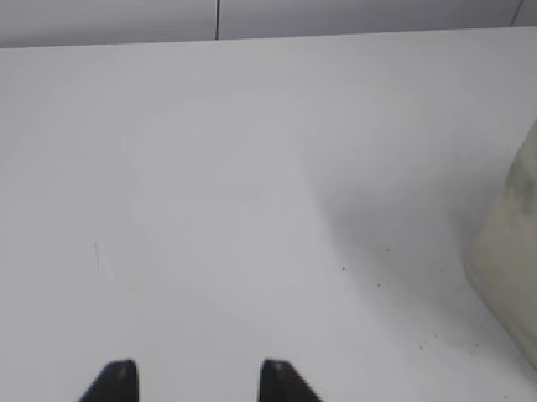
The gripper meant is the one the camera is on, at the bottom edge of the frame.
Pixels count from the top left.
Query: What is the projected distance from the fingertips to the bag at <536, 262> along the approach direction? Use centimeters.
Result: 24.5 cm
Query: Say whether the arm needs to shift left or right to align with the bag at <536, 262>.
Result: Right
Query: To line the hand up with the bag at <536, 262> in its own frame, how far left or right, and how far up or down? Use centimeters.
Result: 21.1 cm right, 7.4 cm down
